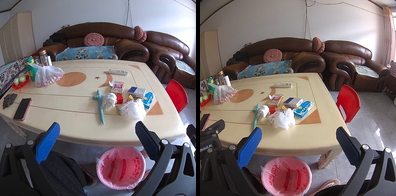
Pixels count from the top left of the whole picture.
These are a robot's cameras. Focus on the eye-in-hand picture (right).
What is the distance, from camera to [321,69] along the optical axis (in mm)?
1293

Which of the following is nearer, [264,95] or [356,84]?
[264,95]

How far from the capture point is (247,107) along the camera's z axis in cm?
50.0

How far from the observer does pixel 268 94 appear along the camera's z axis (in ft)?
2.01

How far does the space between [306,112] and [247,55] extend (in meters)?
1.96

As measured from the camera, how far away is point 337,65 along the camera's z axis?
1.27 m

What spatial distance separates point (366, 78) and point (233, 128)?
1.86 metres

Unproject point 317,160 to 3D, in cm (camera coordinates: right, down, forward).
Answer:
(15.8, 51.4, 62.7)

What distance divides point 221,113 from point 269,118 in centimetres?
39.4

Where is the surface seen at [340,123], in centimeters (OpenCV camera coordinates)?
(19.4, 11.4, 38.2)

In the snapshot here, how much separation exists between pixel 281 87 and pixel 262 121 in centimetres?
33.7

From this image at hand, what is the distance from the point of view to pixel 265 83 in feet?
2.53

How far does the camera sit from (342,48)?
1.64 meters

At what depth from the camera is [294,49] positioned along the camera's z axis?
5.520 ft

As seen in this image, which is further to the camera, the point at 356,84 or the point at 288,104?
the point at 356,84

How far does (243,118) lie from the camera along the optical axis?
1.384ft

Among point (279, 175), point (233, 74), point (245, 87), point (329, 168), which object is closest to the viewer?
point (279, 175)

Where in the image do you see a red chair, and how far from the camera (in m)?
[349,104], 0.576 m

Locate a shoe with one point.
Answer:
(328, 184)
